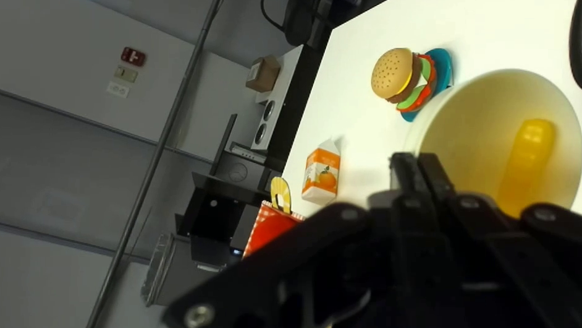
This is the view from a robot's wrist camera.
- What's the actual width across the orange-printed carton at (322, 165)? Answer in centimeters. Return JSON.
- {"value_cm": 5.2}
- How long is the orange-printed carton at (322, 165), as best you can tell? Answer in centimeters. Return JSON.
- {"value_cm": 10.1}
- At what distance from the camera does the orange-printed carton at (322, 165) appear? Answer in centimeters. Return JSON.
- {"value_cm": 68.8}
